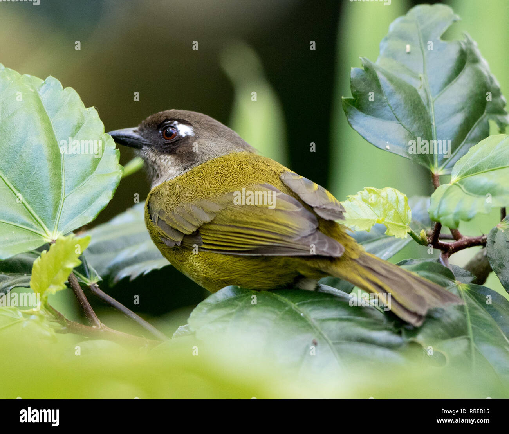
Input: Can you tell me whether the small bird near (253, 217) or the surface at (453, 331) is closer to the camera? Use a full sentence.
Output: Of the two, the small bird near (253, 217) and the surface at (453, 331), the one nearest the camera is the surface at (453, 331).
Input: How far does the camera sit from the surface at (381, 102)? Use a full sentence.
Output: The distance between the lens and the surface at (381, 102) is 260 millimetres.
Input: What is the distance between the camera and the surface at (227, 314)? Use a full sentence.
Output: The camera is separated from the surface at (227, 314) by 211 millimetres.
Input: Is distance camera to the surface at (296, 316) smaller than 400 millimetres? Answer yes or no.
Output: Yes
